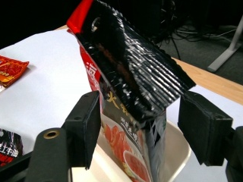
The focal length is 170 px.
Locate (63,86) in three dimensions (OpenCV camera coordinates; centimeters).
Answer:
(-13.4, -1.1, 38.3)

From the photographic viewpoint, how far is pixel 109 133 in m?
0.199

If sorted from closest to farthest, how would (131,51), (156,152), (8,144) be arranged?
(131,51) < (156,152) < (8,144)

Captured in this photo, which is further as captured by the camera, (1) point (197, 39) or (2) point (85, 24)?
(1) point (197, 39)

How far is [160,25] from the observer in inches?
63.74

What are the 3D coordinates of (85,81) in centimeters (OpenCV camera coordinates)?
(-8.4, -2.2, 38.7)

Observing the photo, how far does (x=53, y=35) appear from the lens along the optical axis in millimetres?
566

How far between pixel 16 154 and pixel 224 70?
1508 mm

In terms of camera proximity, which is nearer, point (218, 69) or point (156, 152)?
point (156, 152)

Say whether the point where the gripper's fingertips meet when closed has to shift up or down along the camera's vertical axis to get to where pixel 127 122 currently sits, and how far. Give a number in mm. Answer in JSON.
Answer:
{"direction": "down", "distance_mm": 23}

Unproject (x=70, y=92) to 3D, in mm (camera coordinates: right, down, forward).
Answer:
(-111, 3, 366)

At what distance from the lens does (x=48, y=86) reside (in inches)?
15.29

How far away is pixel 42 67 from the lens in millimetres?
441

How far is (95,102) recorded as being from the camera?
0.088m

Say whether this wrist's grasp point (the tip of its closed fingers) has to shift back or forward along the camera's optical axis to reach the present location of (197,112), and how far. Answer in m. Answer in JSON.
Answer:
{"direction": "back", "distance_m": 0.033}

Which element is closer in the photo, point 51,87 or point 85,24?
point 85,24

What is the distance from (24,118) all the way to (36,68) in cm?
16.4

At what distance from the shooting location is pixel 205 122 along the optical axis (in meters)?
0.072

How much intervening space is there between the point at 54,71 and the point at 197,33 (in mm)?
1750

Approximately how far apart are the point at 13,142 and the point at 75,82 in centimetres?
16.8

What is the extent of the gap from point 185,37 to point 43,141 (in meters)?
1.907

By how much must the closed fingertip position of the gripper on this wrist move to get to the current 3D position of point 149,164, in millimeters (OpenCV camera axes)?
(8, 46, 3)

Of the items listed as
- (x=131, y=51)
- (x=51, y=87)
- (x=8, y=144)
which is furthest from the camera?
(x=51, y=87)

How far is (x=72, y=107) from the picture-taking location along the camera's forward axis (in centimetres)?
33.6

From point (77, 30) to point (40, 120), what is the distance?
250mm

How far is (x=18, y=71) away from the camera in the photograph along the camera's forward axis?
42.4 cm

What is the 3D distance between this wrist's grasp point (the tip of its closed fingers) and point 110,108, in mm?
66
